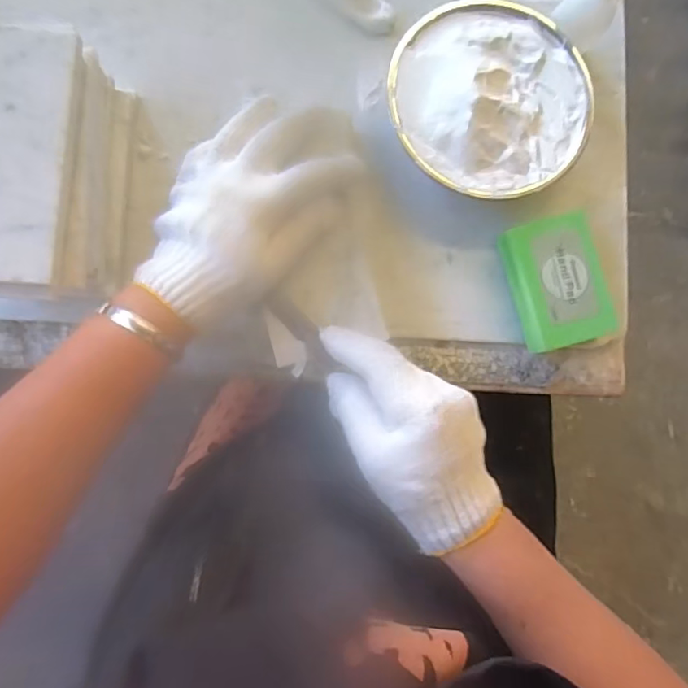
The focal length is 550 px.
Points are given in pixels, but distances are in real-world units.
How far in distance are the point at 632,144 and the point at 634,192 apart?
12.0 cm

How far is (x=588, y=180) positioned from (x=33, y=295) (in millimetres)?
409

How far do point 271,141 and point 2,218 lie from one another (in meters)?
0.166

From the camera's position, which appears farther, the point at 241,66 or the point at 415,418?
the point at 241,66

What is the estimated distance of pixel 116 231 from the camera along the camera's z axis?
39.7 cm

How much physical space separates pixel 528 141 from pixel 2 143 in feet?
1.115

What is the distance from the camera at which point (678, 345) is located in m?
1.378

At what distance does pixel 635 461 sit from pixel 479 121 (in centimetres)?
123.5

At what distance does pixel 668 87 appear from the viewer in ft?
4.314

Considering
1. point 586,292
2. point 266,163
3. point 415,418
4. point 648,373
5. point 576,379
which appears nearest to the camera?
point 415,418

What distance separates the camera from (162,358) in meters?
0.323

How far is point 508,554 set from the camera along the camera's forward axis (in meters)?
0.314

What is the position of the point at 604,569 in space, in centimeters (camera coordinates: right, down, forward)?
(63.4, 54.8, 134.9)

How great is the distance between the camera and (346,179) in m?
0.367

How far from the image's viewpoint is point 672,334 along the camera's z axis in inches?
54.20

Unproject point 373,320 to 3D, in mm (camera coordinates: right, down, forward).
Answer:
(20, -16, 368)

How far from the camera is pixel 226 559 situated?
396mm

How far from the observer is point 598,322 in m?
0.407

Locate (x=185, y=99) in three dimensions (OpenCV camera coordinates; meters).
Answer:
(-0.123, -0.190, 0.422)

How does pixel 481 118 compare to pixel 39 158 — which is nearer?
pixel 39 158

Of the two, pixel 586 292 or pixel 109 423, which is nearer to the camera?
pixel 109 423

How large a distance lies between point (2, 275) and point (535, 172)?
0.352m

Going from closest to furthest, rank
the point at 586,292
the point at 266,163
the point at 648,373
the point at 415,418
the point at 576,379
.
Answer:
the point at 415,418, the point at 266,163, the point at 586,292, the point at 576,379, the point at 648,373
